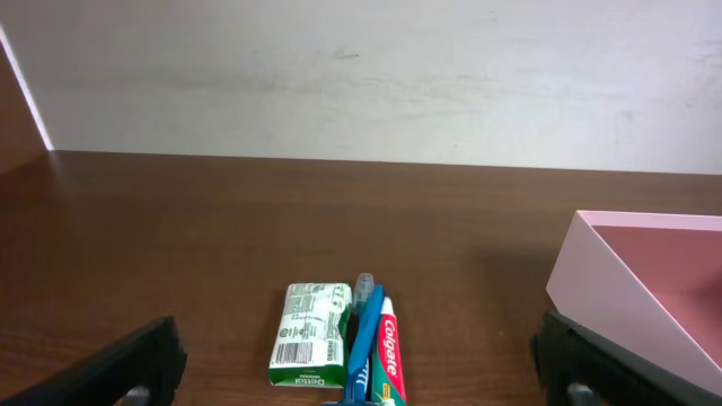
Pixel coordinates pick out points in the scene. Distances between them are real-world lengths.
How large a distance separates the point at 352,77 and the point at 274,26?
0.133 metres

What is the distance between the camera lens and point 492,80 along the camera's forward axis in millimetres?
558

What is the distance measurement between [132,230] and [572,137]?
0.658 metres

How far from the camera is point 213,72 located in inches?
22.18

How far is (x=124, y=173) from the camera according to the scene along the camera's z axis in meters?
0.565

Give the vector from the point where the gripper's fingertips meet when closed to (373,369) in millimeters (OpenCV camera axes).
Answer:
(9, 82, 162)

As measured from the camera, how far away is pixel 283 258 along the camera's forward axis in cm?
39.4

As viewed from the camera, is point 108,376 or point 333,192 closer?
point 108,376

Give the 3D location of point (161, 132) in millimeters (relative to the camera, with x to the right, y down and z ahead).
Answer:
(-340, -122, 614)

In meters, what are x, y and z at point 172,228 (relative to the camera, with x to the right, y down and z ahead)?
(-0.229, 0.028, 0.437)

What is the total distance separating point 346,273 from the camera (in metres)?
0.377

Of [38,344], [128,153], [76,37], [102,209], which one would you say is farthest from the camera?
[128,153]

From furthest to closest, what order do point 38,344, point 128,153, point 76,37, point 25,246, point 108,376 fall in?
point 128,153, point 76,37, point 25,246, point 38,344, point 108,376

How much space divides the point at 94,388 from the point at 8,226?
1.718 ft

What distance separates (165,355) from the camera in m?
0.087

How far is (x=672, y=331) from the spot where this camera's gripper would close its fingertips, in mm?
224

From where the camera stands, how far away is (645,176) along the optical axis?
0.613m

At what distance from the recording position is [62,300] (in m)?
0.330

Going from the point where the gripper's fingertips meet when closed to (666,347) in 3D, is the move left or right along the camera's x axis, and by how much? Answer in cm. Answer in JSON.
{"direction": "right", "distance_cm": 18.5}

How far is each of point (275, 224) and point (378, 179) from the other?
0.624 feet

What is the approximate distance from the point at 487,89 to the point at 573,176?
0.208 metres

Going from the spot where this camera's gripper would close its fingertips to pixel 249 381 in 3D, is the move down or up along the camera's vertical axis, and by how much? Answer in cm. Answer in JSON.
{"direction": "down", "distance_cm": 9.6}

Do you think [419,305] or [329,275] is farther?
[329,275]

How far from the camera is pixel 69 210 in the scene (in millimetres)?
465

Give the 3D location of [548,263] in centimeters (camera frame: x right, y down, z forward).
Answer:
(20.5, 6.5, 40.2)

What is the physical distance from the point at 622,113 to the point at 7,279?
822 mm

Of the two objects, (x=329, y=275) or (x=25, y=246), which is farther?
(x=25, y=246)
